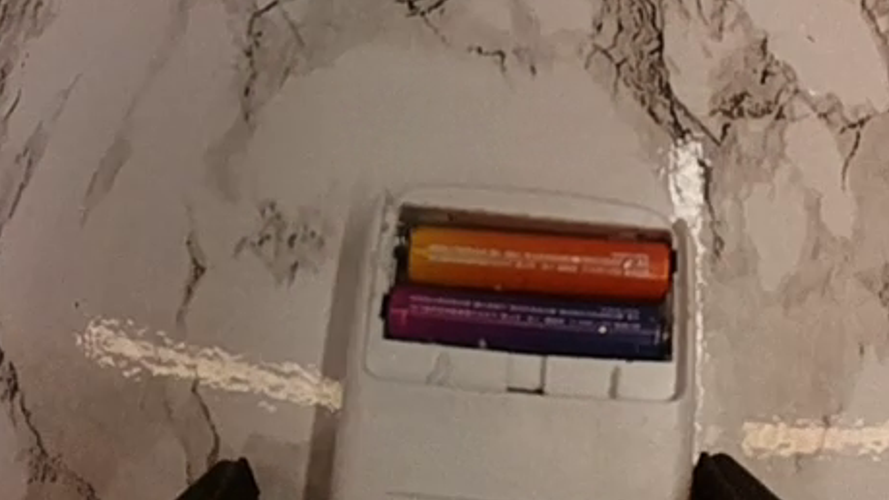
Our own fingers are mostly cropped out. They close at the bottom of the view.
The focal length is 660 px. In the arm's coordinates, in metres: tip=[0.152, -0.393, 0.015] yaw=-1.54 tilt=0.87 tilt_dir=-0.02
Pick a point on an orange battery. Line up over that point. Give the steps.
Orange battery: at (461, 258)
Going straight down, the gripper lands at: (474, 498)
Offset right in the picture ≈ -0.002 m
Offset up in the picture ≈ 0.038 m
Picture right, in the arm's axes = (cos(yaw), sin(yaw)) = (cos(-1.54), sin(-1.54)) = (0.031, -1.000)
Picture up, in the arm's axes = (-sin(yaw), cos(yaw)) = (1.000, 0.031)
Move = offset right × picture right + offset up × picture up = -0.002 × (0.031, -1.000) + 0.038 × (1.000, 0.031) = (0.038, 0.003) m
New position = tip + move = (0.152, -0.393) + (0.038, 0.003) = (0.190, -0.390) m
Distance to move = √(0.038² + 0.003²) = 0.038 m
Lined up already (within 0.02 m)? 0.038 ≥ 0.02, so no
